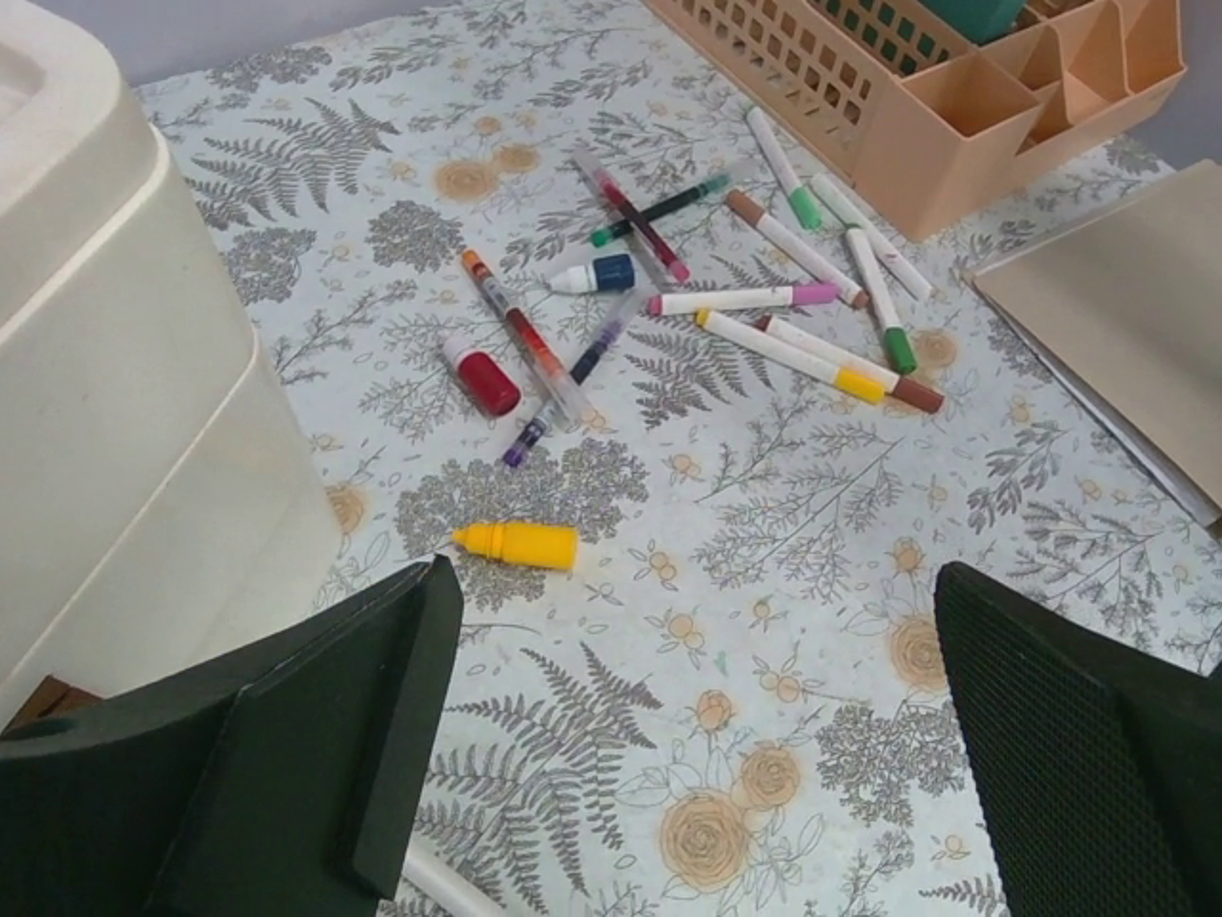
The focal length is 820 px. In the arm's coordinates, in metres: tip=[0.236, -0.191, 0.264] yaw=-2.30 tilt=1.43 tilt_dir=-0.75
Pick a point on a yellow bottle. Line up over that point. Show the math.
Yellow bottle: at (518, 543)
Going straight down, the gripper lands at: (608, 811)
Error right in the picture ≈ -0.052 m
Error up in the picture ≈ 0.118 m
Picture right, in the arm's axes = (cos(yaw), sin(yaw)) = (cos(-2.30), sin(-2.30)) = (-0.666, -0.746)
Picture up, in the arm's axes = (-sin(yaw), cos(yaw)) = (0.746, -0.666)
Move = error right · picture right + error up · picture up = -0.052 · (-0.666, -0.746) + 0.118 · (0.746, -0.666) = (0.123, -0.040) m
New position = tip + move = (0.236, -0.191) + (0.123, -0.040) = (0.359, -0.231) m
Distance to move = √(0.123² + (-0.040)²) = 0.129 m
Lined up before moving (within 0.02 m)? 0.129 ≥ 0.02, so no
